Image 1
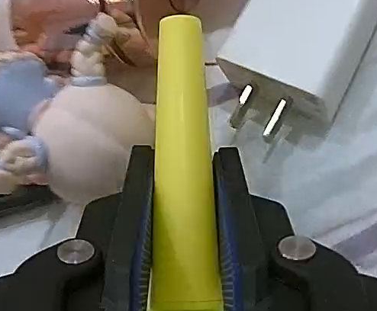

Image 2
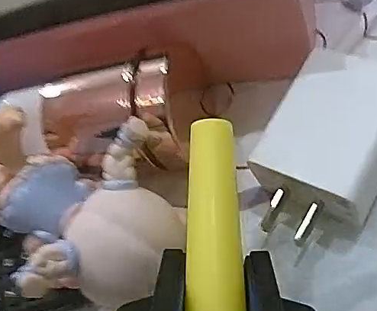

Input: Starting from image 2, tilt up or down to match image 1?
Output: down
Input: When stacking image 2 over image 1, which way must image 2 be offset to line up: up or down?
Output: up
